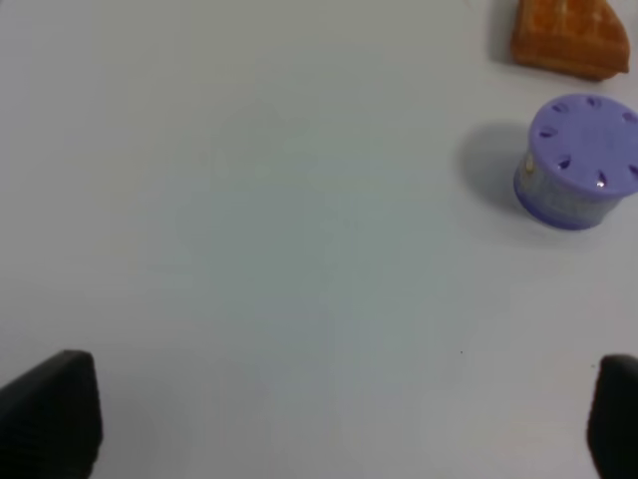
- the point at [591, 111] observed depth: 14.8 inches
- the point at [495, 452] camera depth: 12.5 inches
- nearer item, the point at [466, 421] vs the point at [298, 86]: The point at [466, 421]
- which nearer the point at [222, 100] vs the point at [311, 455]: The point at [311, 455]
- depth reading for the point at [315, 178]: 16.1 inches
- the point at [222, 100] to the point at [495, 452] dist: 11.6 inches
